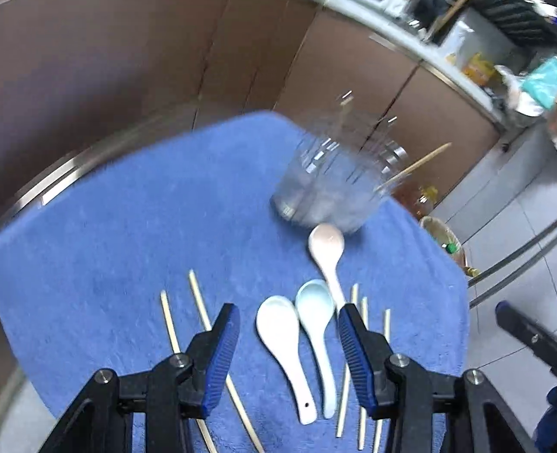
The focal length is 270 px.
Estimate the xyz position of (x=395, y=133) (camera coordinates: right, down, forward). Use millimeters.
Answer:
(497, -406, 1006)

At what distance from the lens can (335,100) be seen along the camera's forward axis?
1041 mm

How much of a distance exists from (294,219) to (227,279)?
0.431 ft

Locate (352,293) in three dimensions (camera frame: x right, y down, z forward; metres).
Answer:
(0.096, 0.088, 0.329)

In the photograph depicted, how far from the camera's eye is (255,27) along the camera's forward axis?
1.920ft

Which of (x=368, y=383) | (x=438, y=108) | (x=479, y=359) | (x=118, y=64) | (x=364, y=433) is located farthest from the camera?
(x=438, y=108)

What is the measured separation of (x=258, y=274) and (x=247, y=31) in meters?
0.645

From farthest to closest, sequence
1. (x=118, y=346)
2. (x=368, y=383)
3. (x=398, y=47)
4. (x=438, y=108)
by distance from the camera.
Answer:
(x=438, y=108)
(x=398, y=47)
(x=118, y=346)
(x=368, y=383)

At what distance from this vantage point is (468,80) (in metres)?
0.710

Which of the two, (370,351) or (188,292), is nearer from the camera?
(370,351)

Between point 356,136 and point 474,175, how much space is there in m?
0.930

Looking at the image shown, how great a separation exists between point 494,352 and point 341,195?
27.25 inches

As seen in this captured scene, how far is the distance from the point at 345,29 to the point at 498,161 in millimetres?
796

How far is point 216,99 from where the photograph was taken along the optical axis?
69.0 centimetres

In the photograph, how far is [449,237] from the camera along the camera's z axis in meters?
0.943

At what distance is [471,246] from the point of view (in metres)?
0.899

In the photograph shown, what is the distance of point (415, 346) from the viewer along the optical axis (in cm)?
30.9

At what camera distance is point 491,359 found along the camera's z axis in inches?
19.54

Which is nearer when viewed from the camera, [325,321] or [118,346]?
[118,346]

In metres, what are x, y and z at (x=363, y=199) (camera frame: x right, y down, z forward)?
(0.111, -0.036, 0.331)

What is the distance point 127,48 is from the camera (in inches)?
12.00

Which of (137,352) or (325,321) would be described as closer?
(137,352)

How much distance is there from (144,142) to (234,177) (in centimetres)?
27.8
